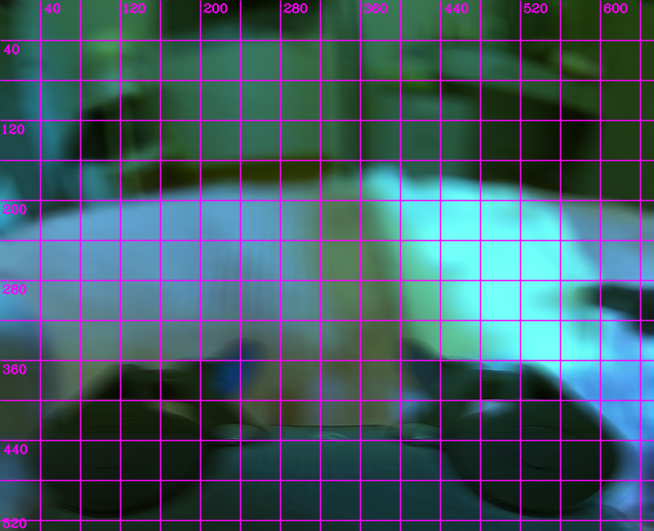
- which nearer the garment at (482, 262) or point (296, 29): garment at (482, 262)
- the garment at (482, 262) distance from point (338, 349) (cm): 13
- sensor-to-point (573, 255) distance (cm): 21
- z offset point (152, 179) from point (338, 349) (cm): 136
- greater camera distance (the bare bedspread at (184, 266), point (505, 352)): bare bedspread at (184, 266)
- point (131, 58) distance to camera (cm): 106
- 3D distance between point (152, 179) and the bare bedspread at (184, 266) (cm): 166
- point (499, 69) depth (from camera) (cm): 90
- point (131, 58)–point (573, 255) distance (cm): 187
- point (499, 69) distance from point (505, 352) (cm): 128
